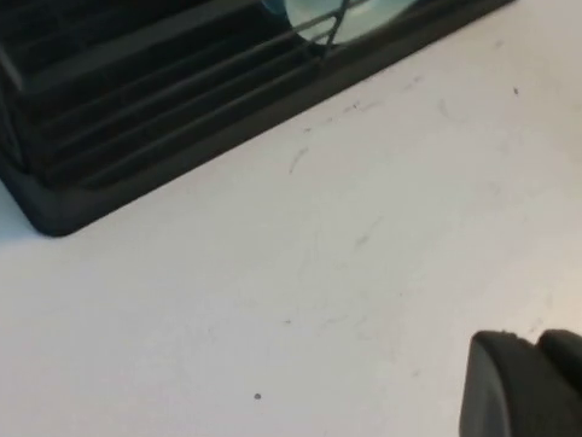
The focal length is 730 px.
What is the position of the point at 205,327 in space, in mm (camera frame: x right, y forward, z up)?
(-48, 406, -61)

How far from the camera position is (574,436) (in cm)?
8.4

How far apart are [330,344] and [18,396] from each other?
0.554ft

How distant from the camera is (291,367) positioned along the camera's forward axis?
398 mm

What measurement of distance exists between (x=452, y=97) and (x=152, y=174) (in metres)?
0.214

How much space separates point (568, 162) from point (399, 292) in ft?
0.505

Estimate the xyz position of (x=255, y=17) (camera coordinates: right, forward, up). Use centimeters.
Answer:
(-2.4, 49.6, 13.6)

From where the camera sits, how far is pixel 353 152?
479mm

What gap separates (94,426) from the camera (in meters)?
0.373

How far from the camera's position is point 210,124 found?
0.452 meters

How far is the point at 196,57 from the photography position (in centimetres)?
47.2

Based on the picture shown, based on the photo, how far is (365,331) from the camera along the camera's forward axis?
414mm

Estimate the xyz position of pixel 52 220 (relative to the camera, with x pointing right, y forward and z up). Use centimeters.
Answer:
(-13.7, 41.5, -0.1)

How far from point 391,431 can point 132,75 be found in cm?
26.2

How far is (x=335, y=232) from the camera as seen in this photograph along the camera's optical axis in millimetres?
446

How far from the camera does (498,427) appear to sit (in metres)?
0.097

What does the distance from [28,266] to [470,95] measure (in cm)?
31.2

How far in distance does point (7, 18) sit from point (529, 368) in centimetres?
46.2
